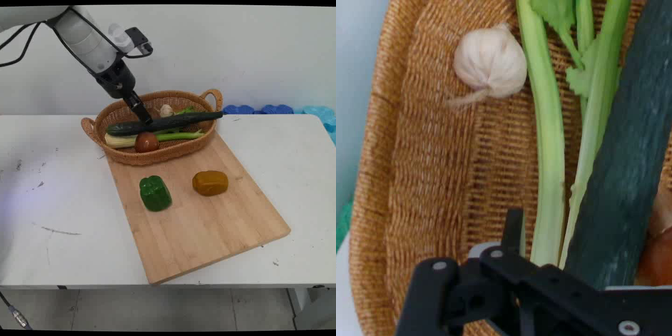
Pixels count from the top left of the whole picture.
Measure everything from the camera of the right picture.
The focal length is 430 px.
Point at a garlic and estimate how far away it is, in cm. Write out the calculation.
Position in the image: (489, 63)
Edges: (453, 69), (524, 56)
Apparent size = sqrt((524 - 453)^2 + (69 - 56)^2) = 72 px
Physical size: about 4.7 cm
Depth = focal length * physical size / apparent size = 430 * 4.7 / 72 = 28.1 cm
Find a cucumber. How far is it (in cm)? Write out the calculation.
Position in the image: (641, 142)
Edges: (606, 130), (666, 147)
Apparent size = sqrt((666 - 606)^2 + (147 - 130)^2) = 62 px
Physical size: about 3.3 cm
Depth = focal length * physical size / apparent size = 430 * 3.3 / 62 = 22.9 cm
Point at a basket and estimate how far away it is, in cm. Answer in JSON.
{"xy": [397, 179], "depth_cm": 28.1}
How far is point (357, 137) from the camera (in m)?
0.32
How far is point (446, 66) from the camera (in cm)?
30.0
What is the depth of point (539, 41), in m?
0.30
